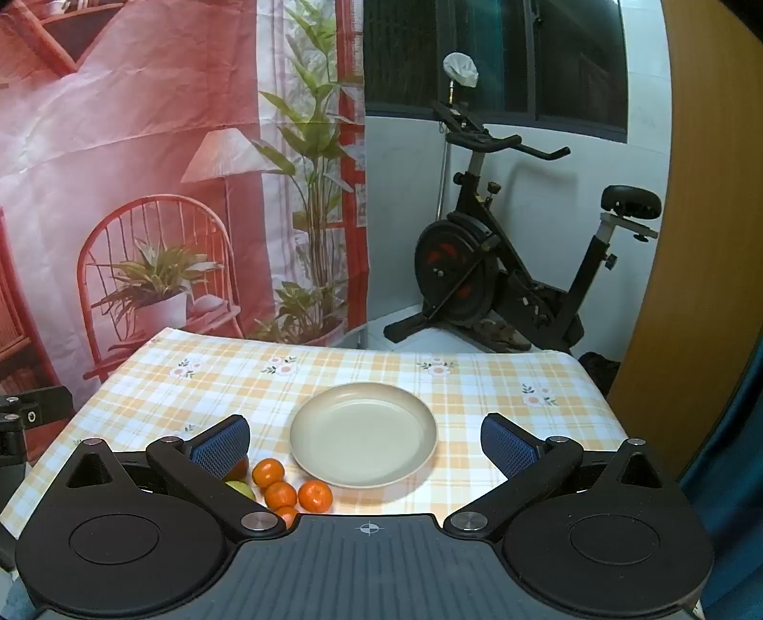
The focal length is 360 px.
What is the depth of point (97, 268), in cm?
60.6
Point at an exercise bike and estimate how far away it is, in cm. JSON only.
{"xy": [470, 270], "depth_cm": 139.8}
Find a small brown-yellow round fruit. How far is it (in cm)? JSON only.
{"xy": [279, 496], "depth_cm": 36.1}
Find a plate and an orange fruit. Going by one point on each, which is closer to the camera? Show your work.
Plate: pixel (356, 436), depth ≈ 47.4 cm
Orange fruit: pixel (316, 498), depth ≈ 35.8 cm
Compare the depths: 35.8 < 47.4
Closer: orange fruit
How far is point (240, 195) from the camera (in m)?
0.81
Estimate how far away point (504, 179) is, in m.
1.43
